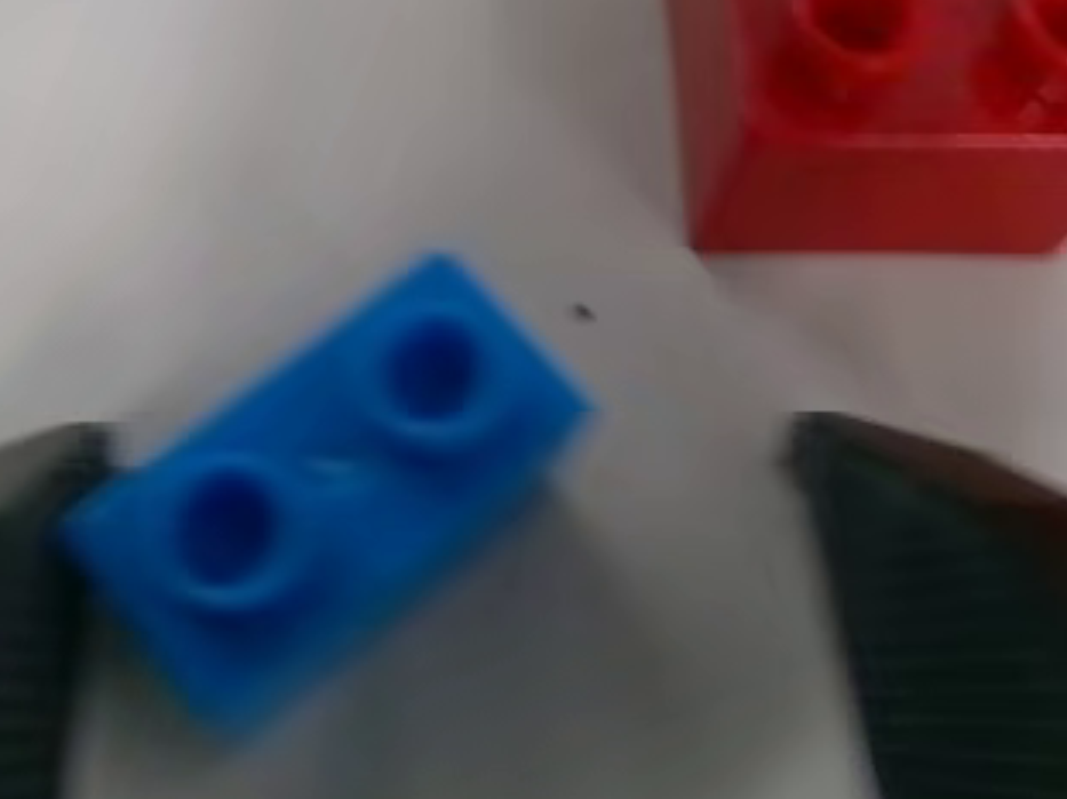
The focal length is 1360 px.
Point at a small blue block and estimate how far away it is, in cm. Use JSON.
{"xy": [327, 485], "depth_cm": 8.9}
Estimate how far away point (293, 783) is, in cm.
9.9
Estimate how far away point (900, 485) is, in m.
0.088
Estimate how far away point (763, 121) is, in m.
0.098
